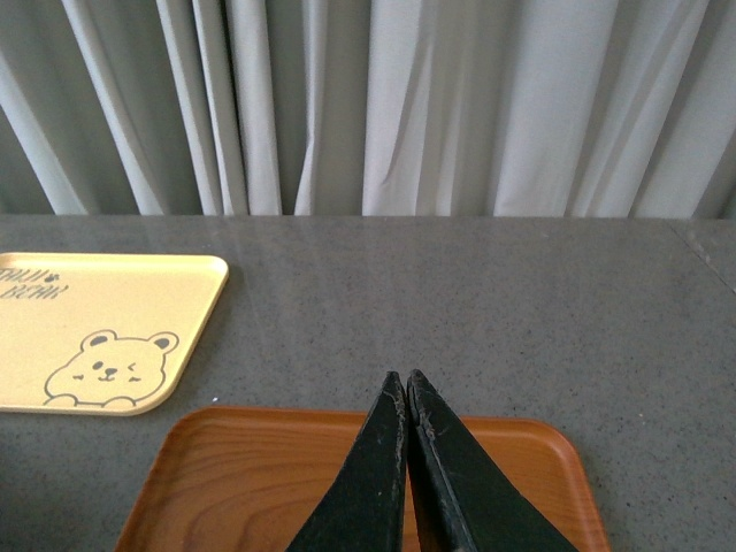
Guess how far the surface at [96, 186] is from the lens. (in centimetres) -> Roughly 66.5 cm.
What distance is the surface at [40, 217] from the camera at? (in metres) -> About 0.652 m.
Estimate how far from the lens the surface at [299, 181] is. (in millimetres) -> 640 mm.
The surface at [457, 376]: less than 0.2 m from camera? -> no
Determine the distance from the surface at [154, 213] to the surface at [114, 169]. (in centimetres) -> That's roughly 8.3 cm.
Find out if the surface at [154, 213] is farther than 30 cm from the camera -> yes
